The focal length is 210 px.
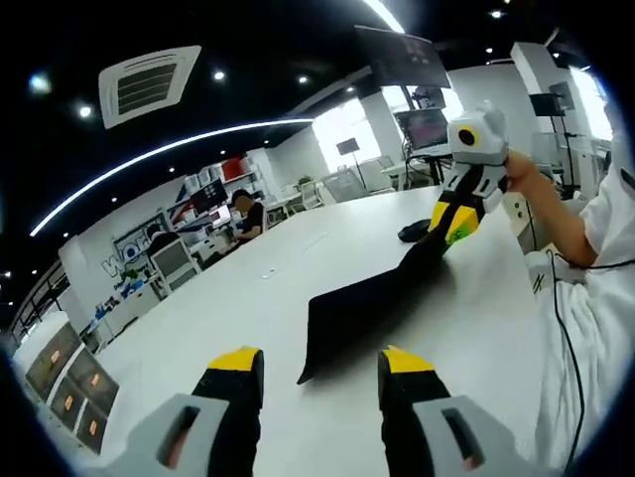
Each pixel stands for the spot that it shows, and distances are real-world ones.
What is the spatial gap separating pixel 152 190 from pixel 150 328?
4.95 metres

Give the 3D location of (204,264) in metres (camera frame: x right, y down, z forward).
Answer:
(-1.430, 0.157, 2.283)

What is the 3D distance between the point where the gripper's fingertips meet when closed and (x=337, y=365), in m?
0.13

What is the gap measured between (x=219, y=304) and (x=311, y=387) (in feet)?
1.29

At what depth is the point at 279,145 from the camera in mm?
5845

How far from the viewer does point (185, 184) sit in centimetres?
396.5

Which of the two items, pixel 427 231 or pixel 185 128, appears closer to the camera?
pixel 427 231

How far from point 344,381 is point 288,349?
0.10m

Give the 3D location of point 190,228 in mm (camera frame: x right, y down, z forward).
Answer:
(-3041, -558, 4177)

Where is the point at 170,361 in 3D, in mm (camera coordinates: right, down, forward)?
(-321, 232, 312)

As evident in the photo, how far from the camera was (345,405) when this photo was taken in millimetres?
163

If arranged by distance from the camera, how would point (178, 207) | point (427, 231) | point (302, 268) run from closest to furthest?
point (427, 231)
point (302, 268)
point (178, 207)

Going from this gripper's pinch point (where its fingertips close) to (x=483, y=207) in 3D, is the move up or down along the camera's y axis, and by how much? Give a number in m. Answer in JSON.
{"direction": "up", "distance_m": 0.099}

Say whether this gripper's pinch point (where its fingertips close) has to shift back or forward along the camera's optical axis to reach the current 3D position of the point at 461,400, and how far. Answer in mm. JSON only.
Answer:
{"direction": "back", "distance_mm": 74}

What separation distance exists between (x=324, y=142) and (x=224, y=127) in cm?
285.8

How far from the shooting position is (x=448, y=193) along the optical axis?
0.687 feet

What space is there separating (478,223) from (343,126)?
557.6 cm

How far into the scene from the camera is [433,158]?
0.73 metres

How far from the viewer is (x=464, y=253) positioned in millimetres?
305

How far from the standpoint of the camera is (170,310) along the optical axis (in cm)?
59.4

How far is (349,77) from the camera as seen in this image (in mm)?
3108

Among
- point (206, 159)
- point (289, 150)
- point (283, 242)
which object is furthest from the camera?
point (289, 150)

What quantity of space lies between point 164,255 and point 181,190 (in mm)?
3447

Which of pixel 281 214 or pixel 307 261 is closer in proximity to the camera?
pixel 307 261

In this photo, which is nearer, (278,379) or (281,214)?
(278,379)

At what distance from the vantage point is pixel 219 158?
4.77m

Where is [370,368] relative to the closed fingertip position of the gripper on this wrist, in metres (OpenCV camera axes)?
(0.056, 0.075, 0.073)
